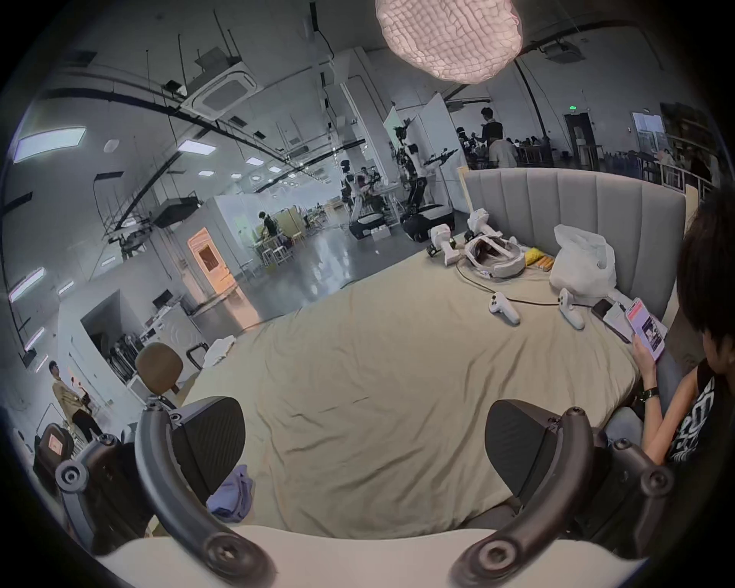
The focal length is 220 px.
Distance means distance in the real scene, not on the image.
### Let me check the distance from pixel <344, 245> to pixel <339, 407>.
About 4.112m

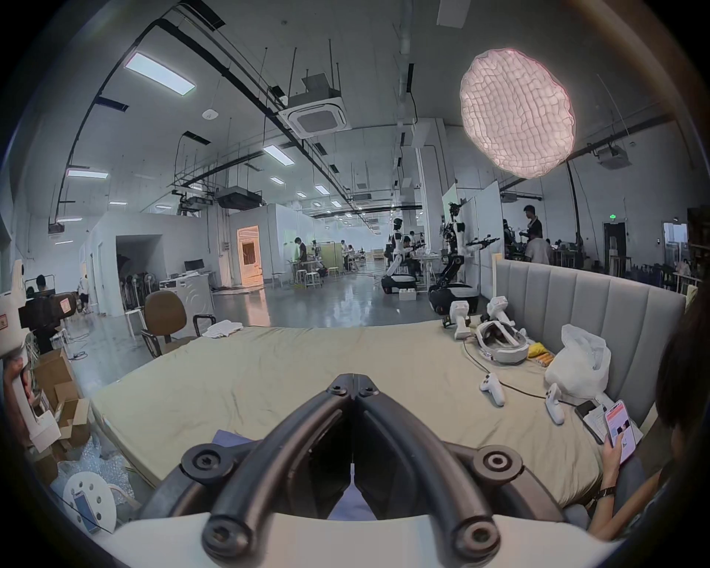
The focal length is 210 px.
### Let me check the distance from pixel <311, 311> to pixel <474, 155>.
About 7.255m

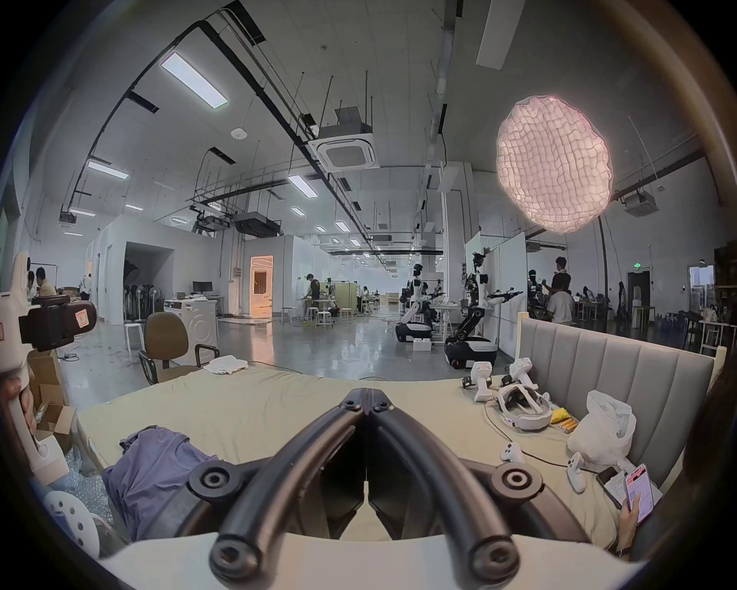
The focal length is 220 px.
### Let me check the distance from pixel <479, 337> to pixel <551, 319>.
About 1.248m

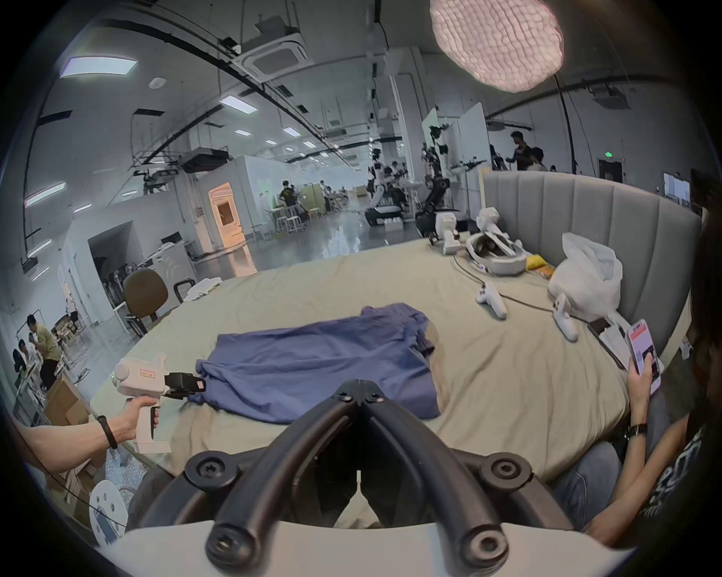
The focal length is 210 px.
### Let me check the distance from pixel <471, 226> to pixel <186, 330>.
About 3.444m

